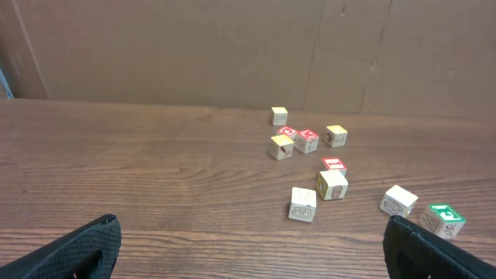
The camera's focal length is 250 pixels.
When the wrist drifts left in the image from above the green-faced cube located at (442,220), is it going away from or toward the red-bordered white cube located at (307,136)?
Toward
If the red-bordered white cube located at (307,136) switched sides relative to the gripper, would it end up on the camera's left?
Yes
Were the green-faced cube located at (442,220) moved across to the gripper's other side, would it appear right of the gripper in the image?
No
